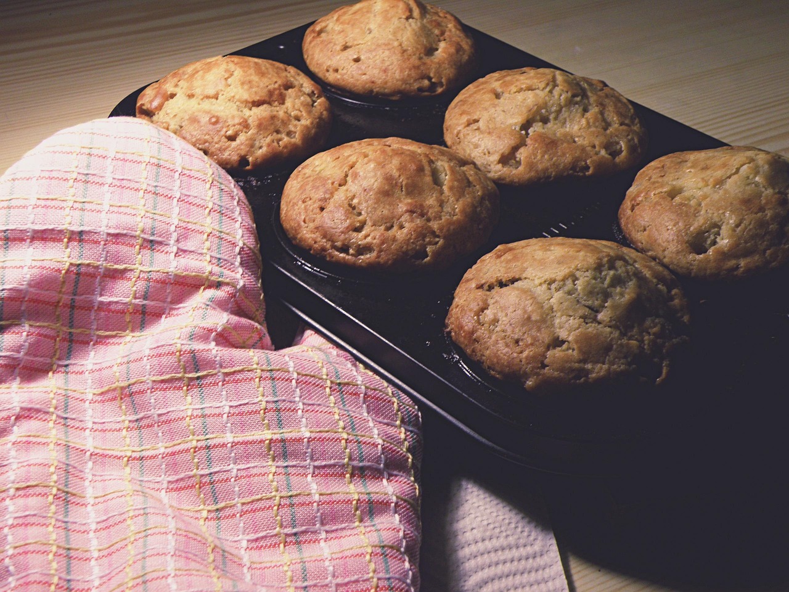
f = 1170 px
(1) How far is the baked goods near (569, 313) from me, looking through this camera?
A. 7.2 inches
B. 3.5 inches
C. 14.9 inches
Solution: C.
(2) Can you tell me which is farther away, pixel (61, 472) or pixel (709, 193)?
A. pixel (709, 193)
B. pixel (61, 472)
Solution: A.
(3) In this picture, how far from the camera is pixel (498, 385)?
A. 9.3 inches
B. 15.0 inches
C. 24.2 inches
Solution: B.
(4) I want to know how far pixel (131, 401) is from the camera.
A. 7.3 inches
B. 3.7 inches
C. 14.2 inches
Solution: C.
